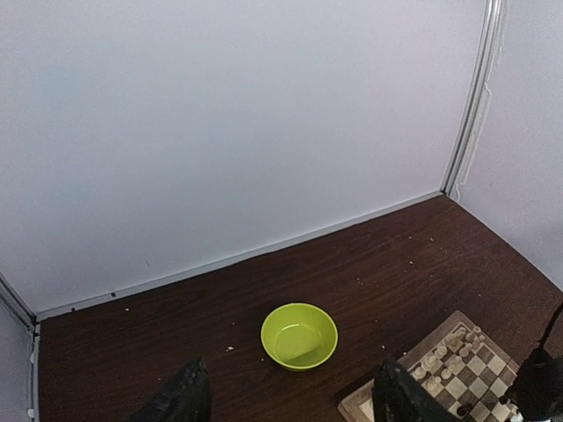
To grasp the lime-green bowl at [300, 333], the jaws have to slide right.
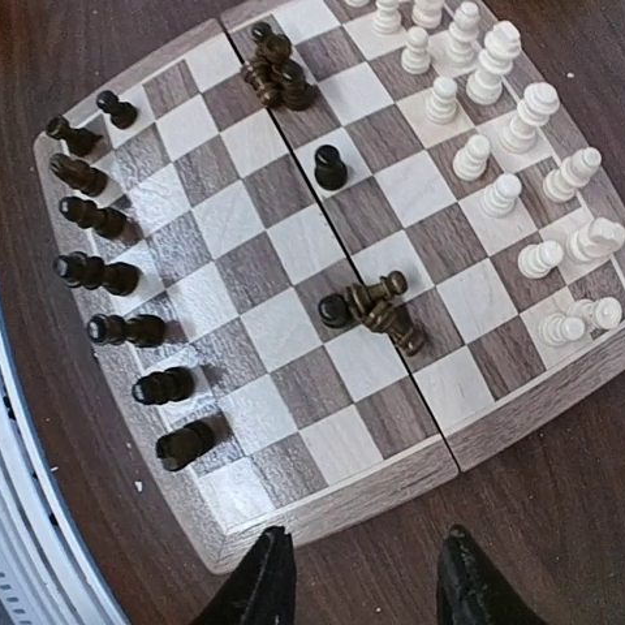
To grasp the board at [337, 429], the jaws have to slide left.
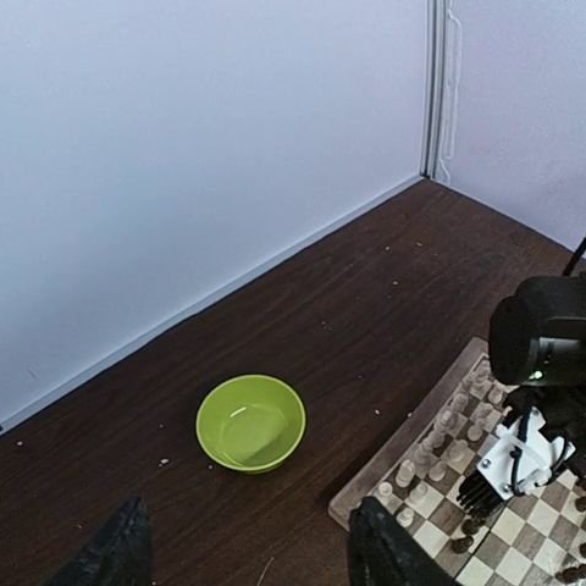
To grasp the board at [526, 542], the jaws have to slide right.
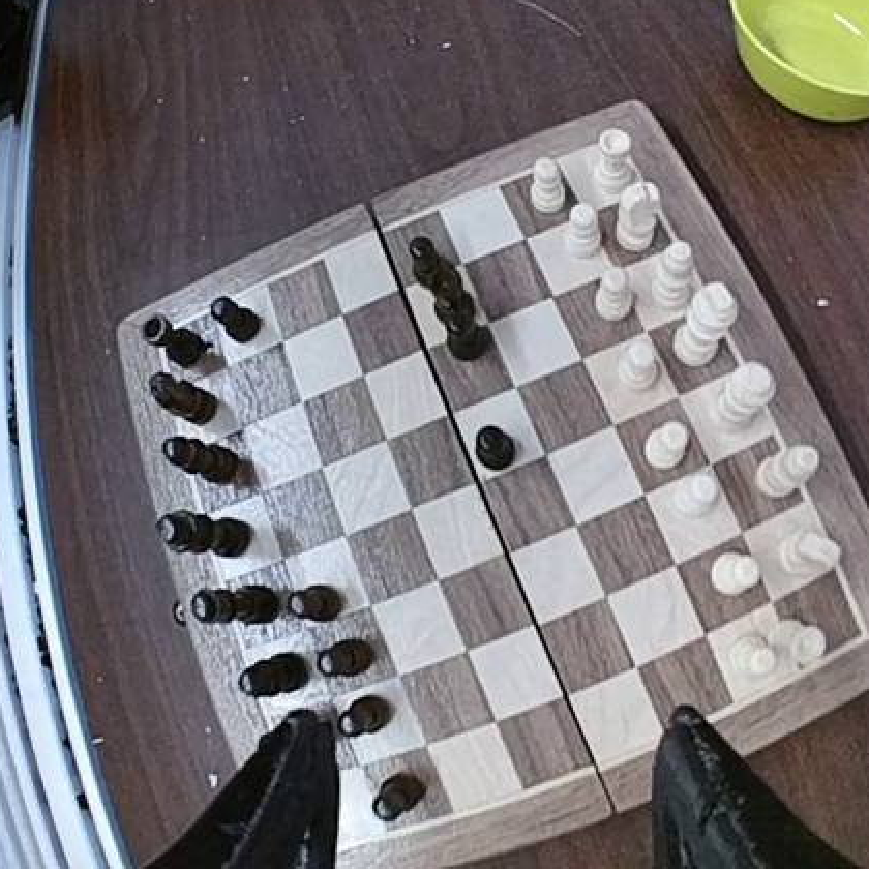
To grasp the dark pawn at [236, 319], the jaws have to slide left.
